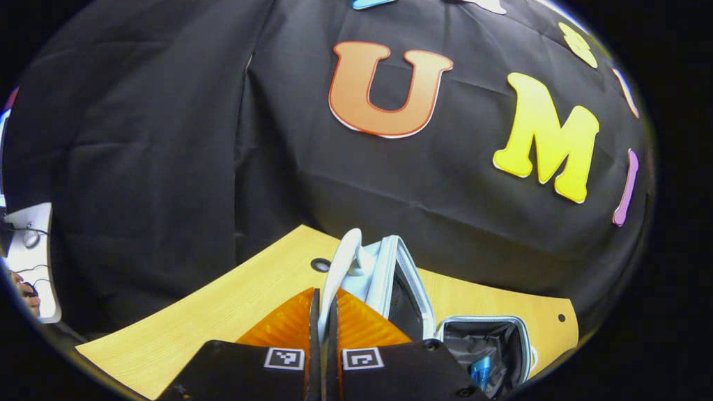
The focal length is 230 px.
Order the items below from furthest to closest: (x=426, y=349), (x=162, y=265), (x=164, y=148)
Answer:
(x=162, y=265) → (x=164, y=148) → (x=426, y=349)

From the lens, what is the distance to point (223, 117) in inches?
19.51

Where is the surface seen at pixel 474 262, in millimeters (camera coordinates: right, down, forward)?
(318, 186, 507)

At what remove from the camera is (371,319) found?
0.10 meters

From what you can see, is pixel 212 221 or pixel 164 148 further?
pixel 212 221

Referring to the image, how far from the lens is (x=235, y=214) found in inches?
25.12

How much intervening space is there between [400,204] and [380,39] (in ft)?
1.62

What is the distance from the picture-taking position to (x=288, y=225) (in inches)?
25.71

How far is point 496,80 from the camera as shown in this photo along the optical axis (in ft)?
1.23

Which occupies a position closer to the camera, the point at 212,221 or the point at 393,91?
the point at 393,91

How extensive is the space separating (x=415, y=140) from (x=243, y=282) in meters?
0.49

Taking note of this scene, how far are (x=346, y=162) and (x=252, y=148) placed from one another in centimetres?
28.1

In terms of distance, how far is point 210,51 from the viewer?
37.2 cm

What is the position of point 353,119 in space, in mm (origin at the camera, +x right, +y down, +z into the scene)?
(-3, -222, 502)

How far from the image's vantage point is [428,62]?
1.374 ft

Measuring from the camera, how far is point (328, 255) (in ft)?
1.68

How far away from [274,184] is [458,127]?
0.52m
